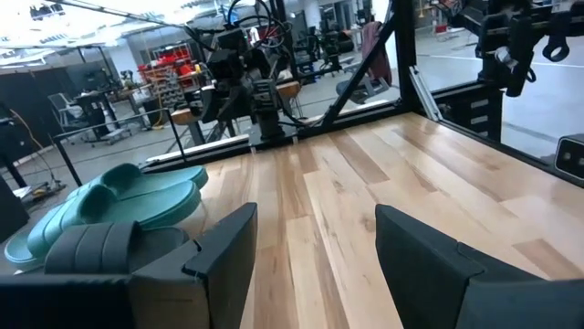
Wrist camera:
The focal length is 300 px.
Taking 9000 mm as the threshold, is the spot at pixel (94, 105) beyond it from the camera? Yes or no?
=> No.
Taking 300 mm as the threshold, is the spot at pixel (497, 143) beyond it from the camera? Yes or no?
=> Yes.
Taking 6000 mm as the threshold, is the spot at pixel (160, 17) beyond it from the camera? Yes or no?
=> No.
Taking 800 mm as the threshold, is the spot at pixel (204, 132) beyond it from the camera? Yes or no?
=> Yes.
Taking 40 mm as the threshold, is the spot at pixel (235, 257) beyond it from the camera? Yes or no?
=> Yes.
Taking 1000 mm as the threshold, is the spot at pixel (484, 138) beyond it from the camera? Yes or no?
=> No.
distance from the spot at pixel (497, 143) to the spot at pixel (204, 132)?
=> 1820 mm.
